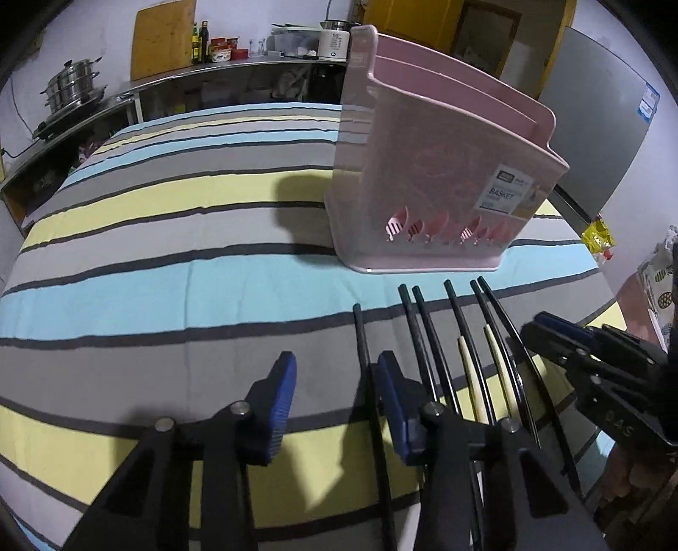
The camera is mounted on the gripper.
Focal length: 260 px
**Question:** Taking the surface at (515,114) as the closer one, how much farther is the surface at (147,121)? Roughly is fine.
**Answer:** about 68 centimeters

**Question:** From this vantage point, how far off is the surface at (272,506)? Roughly is fine.
**Answer:** about 8 centimeters

**Question:** Compute the depth of the surface at (360,159) in camera coordinates. Roughly is fine.
**Answer:** about 12 centimeters

